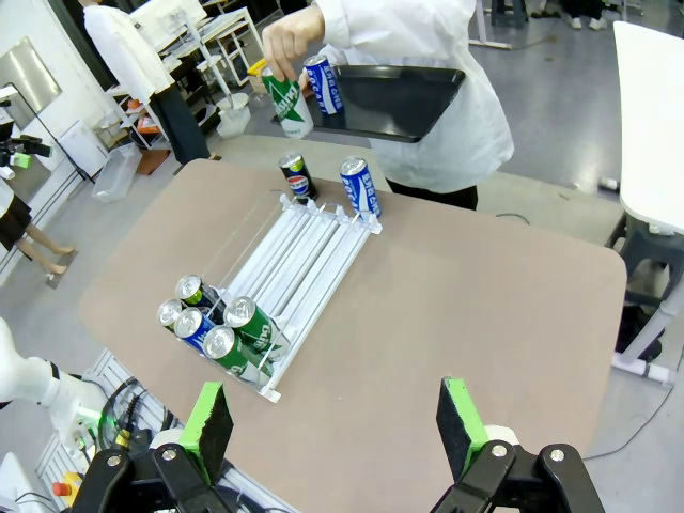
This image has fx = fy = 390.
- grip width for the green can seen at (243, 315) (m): 0.05
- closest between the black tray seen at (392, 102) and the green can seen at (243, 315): green can
